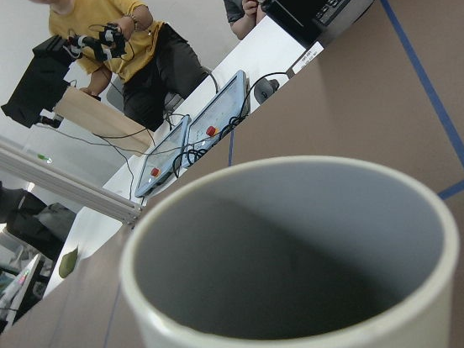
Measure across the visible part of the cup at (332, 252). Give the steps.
True span: about 8.7 cm
Edges: (123, 252), (458, 252)
Apparent span = 458 - 123 = 335 px
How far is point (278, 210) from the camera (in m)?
0.145
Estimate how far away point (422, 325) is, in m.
0.080
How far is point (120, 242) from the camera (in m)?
1.052
